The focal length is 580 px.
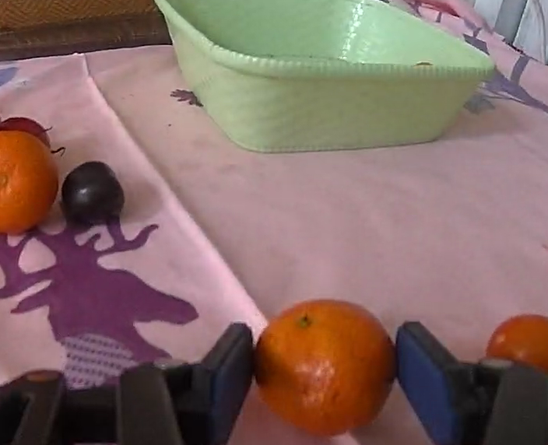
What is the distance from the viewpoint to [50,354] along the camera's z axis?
164 millimetres

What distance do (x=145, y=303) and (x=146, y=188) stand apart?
0.226 feet

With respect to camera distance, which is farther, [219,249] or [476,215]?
[476,215]

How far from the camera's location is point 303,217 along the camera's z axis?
0.25 m

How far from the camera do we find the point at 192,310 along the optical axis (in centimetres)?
19.3

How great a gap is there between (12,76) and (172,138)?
0.14 metres

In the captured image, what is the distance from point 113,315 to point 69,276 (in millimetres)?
25

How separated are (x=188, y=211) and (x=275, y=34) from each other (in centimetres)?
21.5

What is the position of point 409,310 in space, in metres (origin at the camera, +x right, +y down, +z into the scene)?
(0.050, 0.033, 0.211)

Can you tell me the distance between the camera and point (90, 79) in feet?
1.09

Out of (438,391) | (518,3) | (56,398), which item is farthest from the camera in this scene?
(518,3)

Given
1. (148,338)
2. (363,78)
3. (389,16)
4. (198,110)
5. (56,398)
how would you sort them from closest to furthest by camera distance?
(56,398) < (148,338) < (363,78) < (198,110) < (389,16)

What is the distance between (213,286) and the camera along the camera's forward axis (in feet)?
0.67

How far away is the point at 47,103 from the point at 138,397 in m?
0.26

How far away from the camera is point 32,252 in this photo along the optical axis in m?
0.20

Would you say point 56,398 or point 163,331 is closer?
point 56,398

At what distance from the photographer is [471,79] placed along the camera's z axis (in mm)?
292

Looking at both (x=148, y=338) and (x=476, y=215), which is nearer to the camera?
(x=148, y=338)

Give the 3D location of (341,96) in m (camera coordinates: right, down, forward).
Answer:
(0.032, -0.060, 0.271)

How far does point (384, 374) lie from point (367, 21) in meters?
0.33

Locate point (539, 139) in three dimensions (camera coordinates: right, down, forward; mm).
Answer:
(181, -56, 365)

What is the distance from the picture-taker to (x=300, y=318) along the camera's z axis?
0.471 ft

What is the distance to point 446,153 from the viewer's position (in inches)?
12.63
